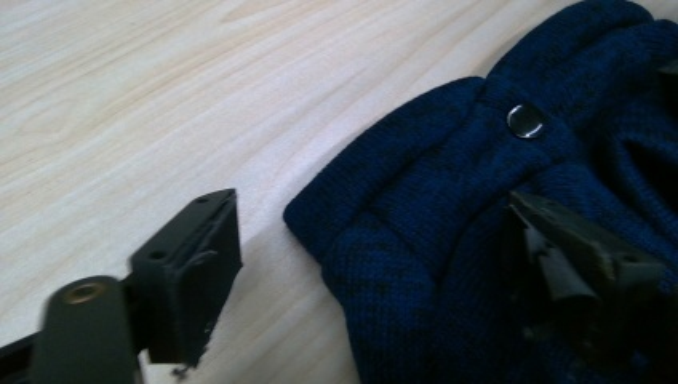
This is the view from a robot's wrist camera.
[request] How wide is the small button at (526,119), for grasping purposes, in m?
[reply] 0.011 metres wide.
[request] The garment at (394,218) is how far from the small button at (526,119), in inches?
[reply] Looks like 2.1 inches.
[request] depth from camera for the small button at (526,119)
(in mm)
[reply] About 101 millimetres.
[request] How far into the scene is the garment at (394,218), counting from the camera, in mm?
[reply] Roughly 86 millimetres from the viewpoint.
